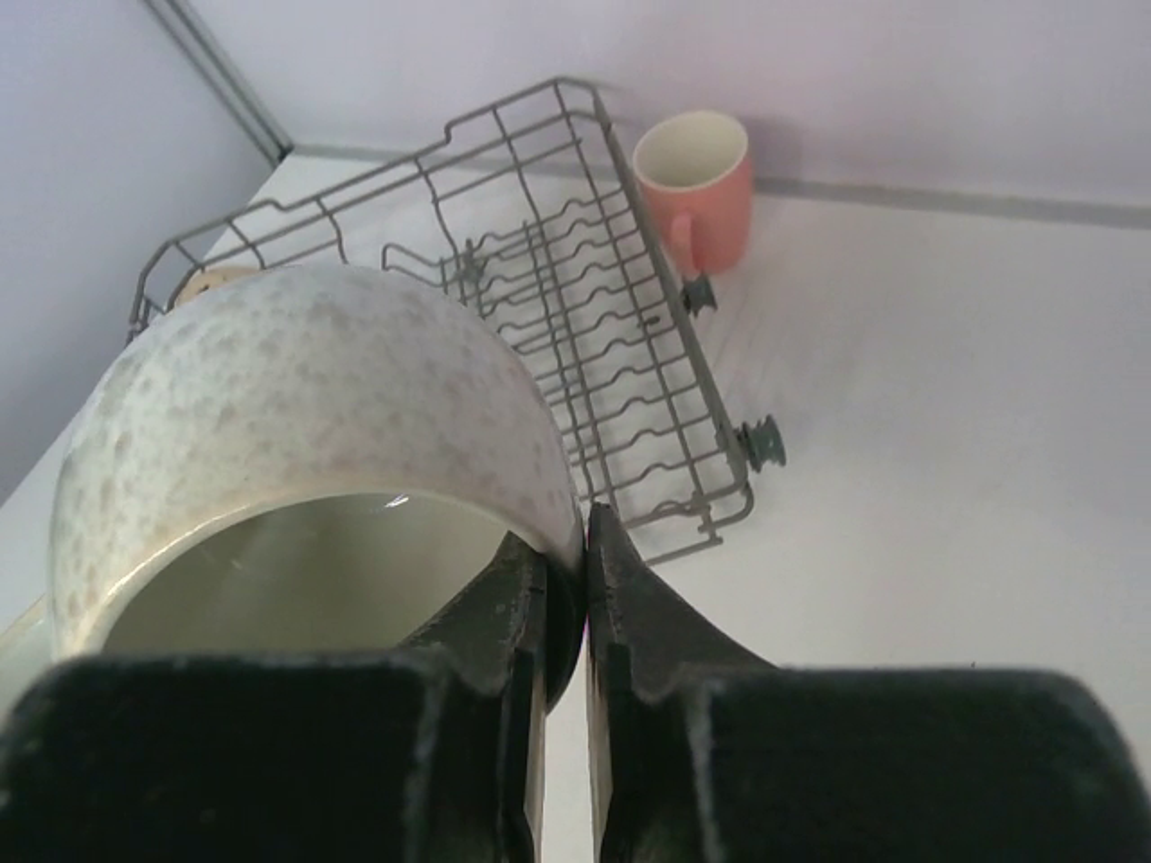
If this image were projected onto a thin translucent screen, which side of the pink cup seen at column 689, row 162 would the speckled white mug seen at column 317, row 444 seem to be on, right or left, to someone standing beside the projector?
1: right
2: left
2
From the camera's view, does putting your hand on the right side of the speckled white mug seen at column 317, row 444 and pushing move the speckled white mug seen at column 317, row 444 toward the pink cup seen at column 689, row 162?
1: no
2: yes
1
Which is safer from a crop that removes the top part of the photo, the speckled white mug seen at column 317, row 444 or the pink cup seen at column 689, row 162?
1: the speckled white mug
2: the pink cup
1
